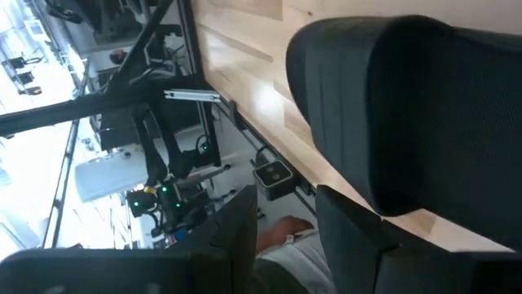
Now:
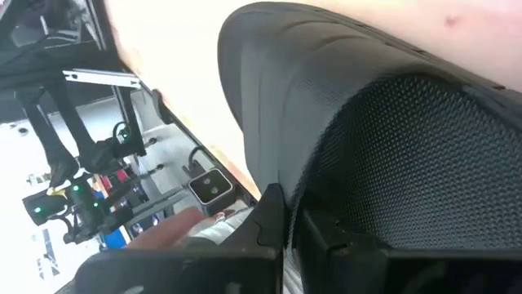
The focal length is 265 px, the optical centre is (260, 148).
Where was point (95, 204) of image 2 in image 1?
[178, 205]
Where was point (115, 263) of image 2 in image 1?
on the gripper
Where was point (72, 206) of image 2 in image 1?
[160, 204]
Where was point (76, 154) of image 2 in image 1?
[167, 162]
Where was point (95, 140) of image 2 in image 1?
[182, 151]
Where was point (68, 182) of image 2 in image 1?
[159, 184]
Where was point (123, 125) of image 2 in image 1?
[204, 138]
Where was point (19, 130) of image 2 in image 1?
[125, 153]
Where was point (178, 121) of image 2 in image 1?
[249, 125]
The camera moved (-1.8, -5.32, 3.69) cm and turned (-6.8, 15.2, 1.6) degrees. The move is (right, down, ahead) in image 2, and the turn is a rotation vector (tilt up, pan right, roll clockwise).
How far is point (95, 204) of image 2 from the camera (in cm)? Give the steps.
Same point in image 1: (178, 205)
Lens distortion: small
Corrected for the turn = (178, 205) rotated by (6.8, -15.2, -1.6) degrees = (96, 181)
Shift in y = 181 - 204 = -23 px
Pixels from centre = 181 - 148 = 33 px
Depth = (focal length * move down - pixels from centre * move ahead) / shift = (265 * (-5.32) - 33 * 3.69) / (-23) = (-1409.8 - 121.77) / (-23) = -1531.57 / (-23) = 66.6 cm
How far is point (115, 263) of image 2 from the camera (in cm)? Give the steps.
Same point in image 1: it moves with the camera, so can't triangulate
Estimated depth: about 3.5 cm
